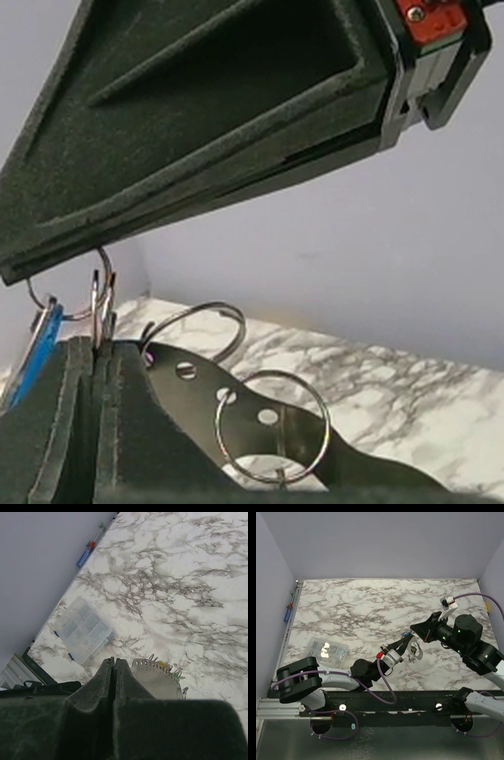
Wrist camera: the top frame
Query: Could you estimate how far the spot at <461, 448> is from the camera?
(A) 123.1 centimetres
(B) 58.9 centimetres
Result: B
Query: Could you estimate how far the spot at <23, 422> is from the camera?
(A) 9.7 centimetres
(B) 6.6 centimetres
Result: A
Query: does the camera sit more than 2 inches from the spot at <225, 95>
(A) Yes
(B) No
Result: A
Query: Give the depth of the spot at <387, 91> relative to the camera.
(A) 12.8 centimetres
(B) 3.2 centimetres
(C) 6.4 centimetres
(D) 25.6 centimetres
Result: A
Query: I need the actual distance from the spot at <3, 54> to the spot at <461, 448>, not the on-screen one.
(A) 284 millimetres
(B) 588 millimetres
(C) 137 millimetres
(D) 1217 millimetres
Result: B
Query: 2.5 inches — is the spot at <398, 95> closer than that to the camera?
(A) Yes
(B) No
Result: B
